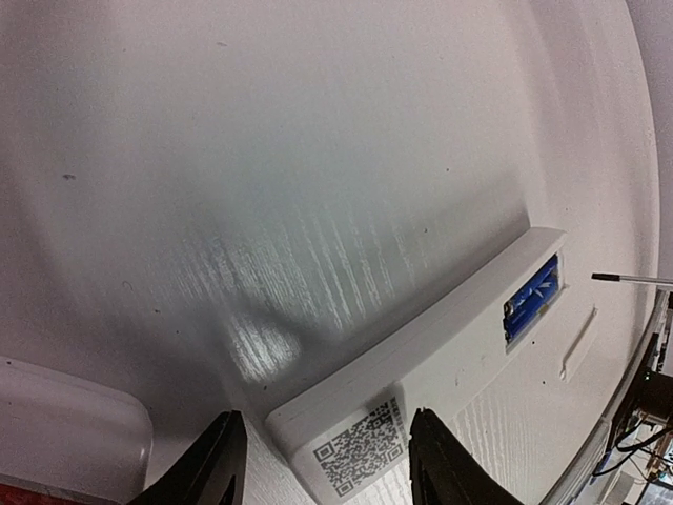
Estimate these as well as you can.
Camera distance of point (586, 138)? (Unit: cm) Round it. Tell me briefly. -> From where the picture was taken, point (586, 138) is about 19 centimeters away.
Between point (141, 123) and point (587, 175), which is nearer the lens? Tell me briefly. -> Comparing point (587, 175) and point (141, 123), the smaller distance from the camera belongs to point (141, 123).
Relative to the camera, is point (395, 216) nearer than point (487, 194)? Answer yes or no. -> yes
camera to point (97, 446) longer than camera to point (436, 187)? Answer yes or no. -> no
What is the direct line distance between point (436, 187) and point (487, 194)? (Unit: cm) Round it. Tell me briefly. -> A string stretched from point (436, 187) to point (487, 194) would measure 3 centimeters.
